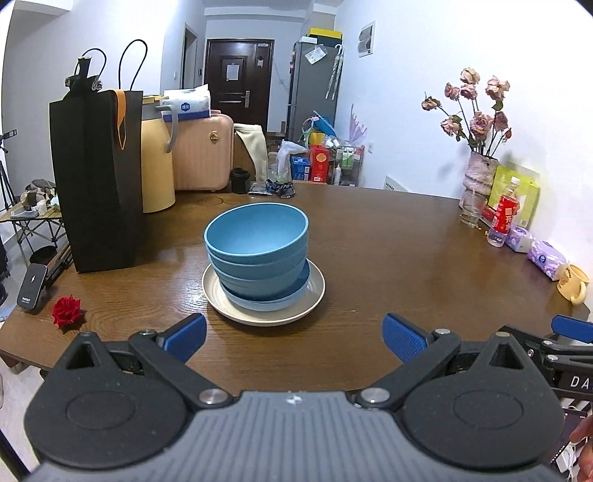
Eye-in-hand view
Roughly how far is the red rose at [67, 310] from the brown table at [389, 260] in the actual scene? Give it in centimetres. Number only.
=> 61.3
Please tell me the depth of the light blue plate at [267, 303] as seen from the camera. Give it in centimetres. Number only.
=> 37.2
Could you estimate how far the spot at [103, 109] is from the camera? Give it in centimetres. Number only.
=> 31.2
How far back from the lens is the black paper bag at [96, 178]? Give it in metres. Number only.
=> 0.357
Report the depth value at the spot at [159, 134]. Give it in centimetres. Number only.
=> 59.2
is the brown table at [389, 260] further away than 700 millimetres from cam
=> No
